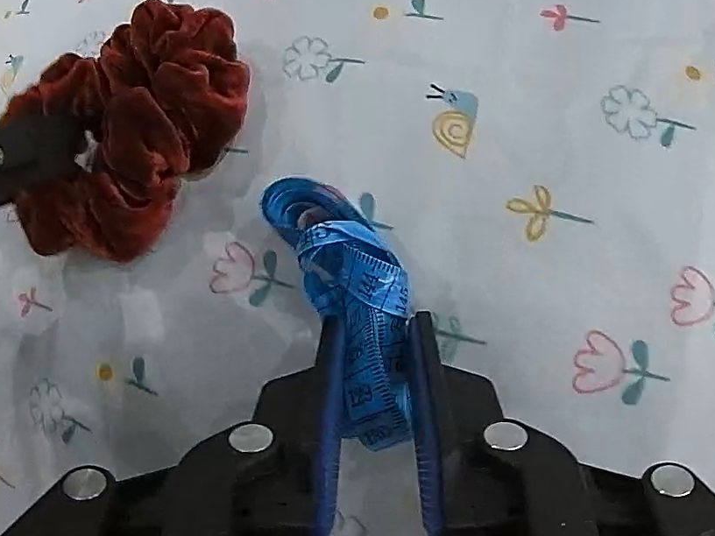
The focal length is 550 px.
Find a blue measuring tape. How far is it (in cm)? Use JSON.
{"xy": [354, 277], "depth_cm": 11.9}
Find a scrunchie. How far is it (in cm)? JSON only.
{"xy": [164, 95], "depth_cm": 14.4}
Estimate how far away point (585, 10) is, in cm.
15.1
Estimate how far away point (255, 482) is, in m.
0.072
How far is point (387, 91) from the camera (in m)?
0.153
